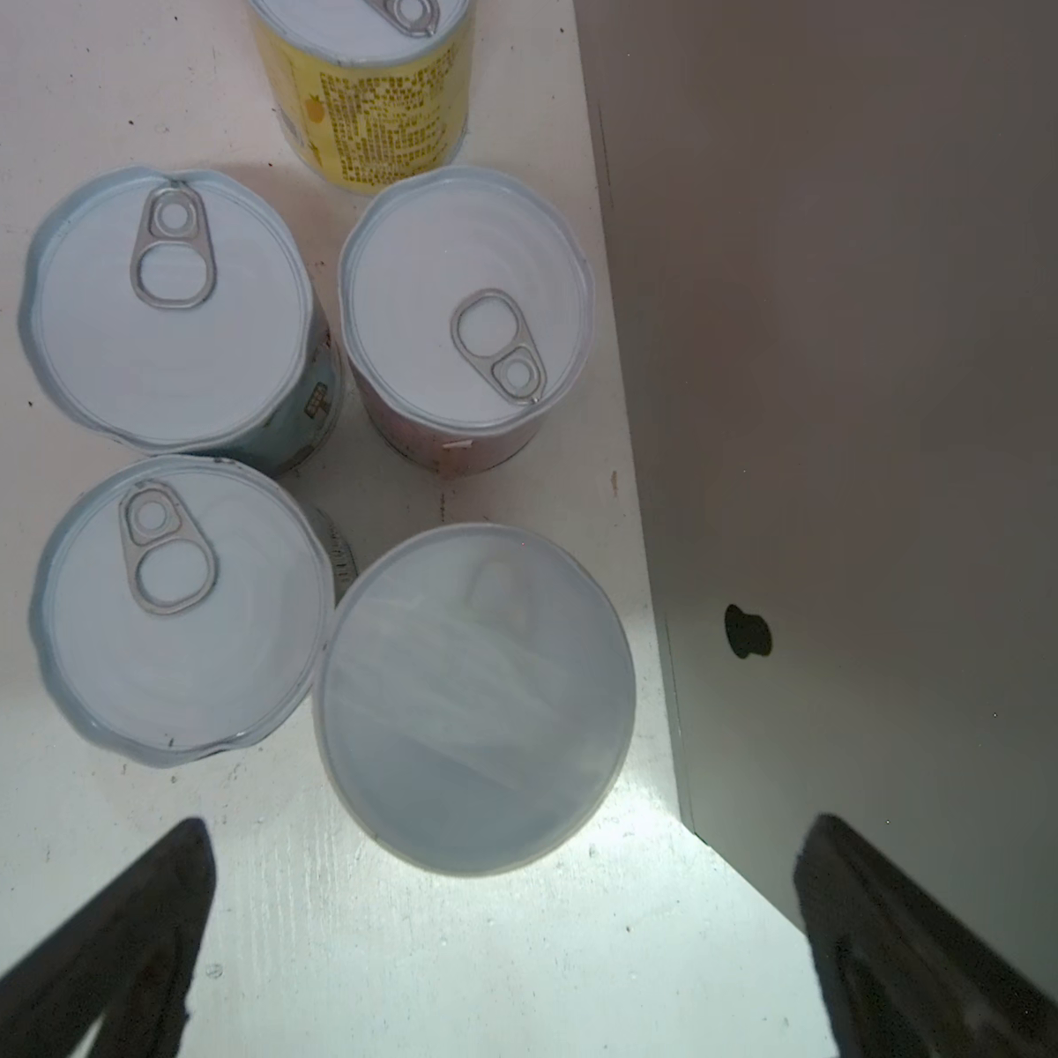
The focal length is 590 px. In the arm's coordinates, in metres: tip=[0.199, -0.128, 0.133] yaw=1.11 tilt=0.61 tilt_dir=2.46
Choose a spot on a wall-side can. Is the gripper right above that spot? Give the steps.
Wall-side can: at (175, 336)
Spot straight below the gripper: (472, 790)
Error right in the picture ≈ -0.077 m
Error up in the picture ≈ 0.105 m
Picture right, in the arm's axes = (cos(yaw), sin(yaw)) = (cos(1.11), sin(1.11)) = (0.445, 0.896)
Picture up, in the arm's axes = (-sin(yaw), cos(yaw)) = (-0.896, 0.445)
Move = error right × picture right + error up × picture up = -0.077 × (0.445, 0.896) + 0.105 × (-0.896, 0.445) = (-0.128, -0.022) m
Goal = tip + move = (0.199, -0.128) + (-0.128, -0.022) = (0.071, -0.150) m
Length of the move = √((-0.128)² + (-0.022)²) = 0.130 m
Lined up (within 0.02 m)? 0.130 ≥ 0.02, so no
